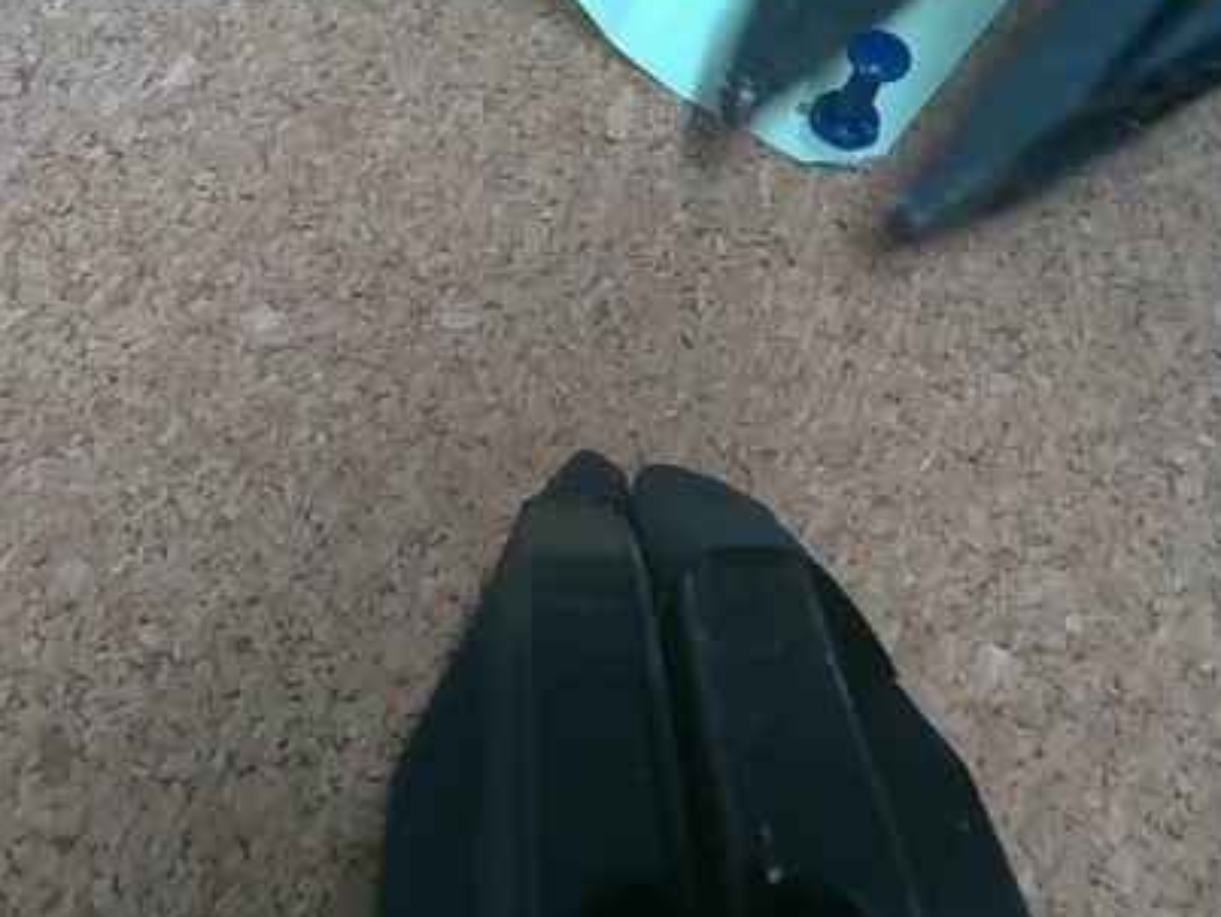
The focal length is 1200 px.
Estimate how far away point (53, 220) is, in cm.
12.1
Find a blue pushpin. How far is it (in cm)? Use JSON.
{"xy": [845, 122], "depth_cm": 13.1}
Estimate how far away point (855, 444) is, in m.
0.112
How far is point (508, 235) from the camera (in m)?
0.123
